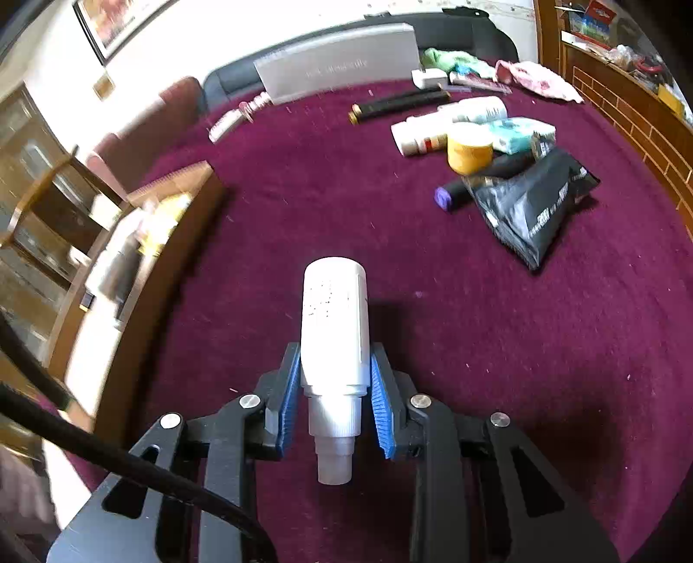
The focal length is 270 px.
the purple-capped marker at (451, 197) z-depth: 16.7 cm
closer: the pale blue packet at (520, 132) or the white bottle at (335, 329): the white bottle
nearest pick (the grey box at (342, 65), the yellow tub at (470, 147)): the yellow tub
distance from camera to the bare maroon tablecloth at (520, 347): 11.5 cm
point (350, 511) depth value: 9.6 cm
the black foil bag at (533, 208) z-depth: 12.5 cm
